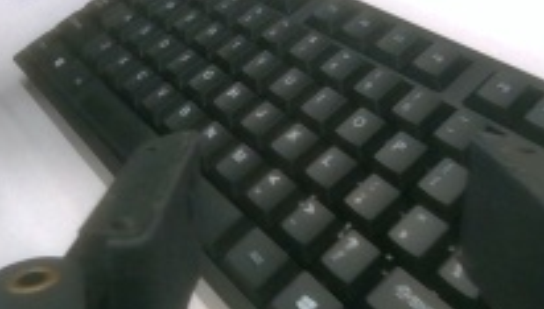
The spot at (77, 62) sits 28.3 centimetres from the camera.
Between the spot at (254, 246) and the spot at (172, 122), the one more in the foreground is the spot at (254, 246).
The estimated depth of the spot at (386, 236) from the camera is 17.2 centimetres.
